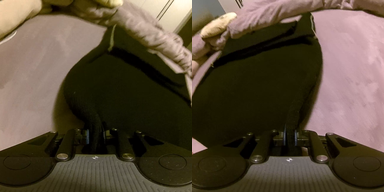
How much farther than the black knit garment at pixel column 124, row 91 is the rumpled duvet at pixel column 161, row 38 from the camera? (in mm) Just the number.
289

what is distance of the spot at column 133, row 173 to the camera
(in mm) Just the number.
45

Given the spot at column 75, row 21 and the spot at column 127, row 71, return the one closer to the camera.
spot at column 127, row 71

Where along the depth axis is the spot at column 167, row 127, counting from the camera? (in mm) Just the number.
262

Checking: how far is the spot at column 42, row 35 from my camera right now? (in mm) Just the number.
294

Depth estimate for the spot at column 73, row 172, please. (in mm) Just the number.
47

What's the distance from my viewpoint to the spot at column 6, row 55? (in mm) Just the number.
194

